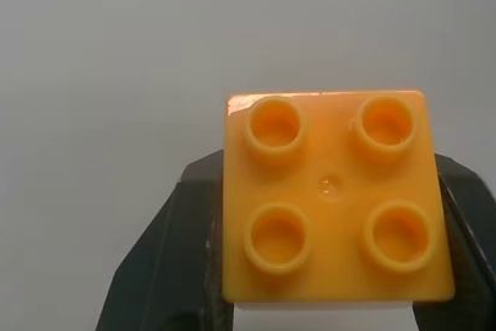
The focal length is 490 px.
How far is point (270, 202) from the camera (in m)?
0.071
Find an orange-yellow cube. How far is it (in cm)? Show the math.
Pixel: (331, 215)
Edges: (224, 199), (439, 195)
Apparent size = sqrt((439 - 224)^2 + (199 - 195)^2) = 215 px
Actual size ≈ 3.3 cm
Depth = focal length * actual size / apparent size = 490 * 3.3 / 215 = 7.5 cm
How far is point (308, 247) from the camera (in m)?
0.068
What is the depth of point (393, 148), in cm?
7.3
